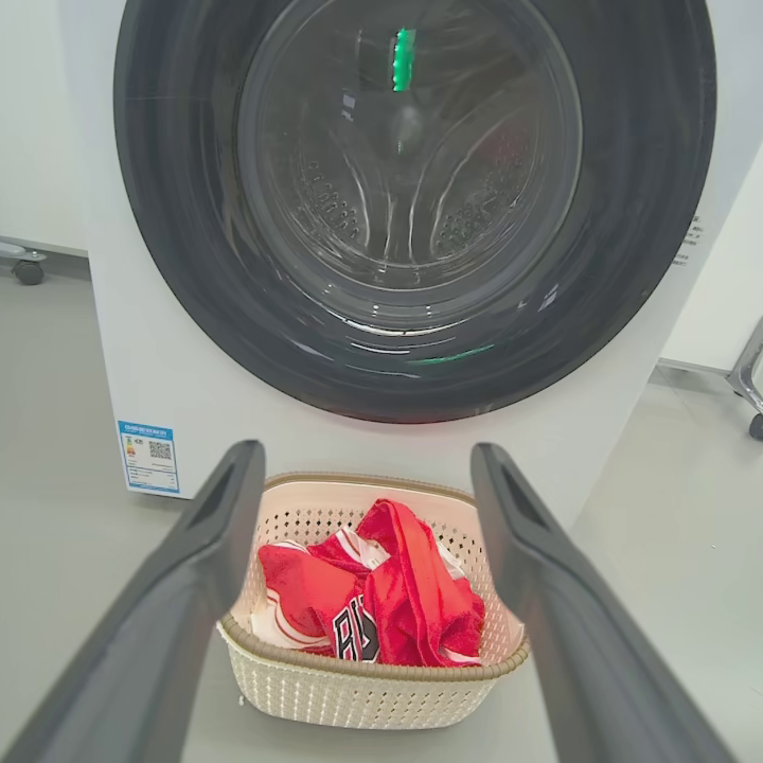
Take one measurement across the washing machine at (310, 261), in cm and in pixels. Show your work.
Physical span ≈ 60.6 cm
Opposite edges: (90, 261), (702, 261)
Span in the image = 702 - 90 = 612 px
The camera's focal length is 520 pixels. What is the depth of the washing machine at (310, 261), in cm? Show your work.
Depth = focal length × physical span / span in the image = 520 × 60.6 / 612 = 51.5 cm
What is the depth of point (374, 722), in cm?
44.5
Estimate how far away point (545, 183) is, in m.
0.47
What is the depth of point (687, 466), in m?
1.00
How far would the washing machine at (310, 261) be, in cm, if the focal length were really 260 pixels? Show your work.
Depth = focal length × physical span / span in the image = 260 × 60.6 / 612 = 25.7 cm
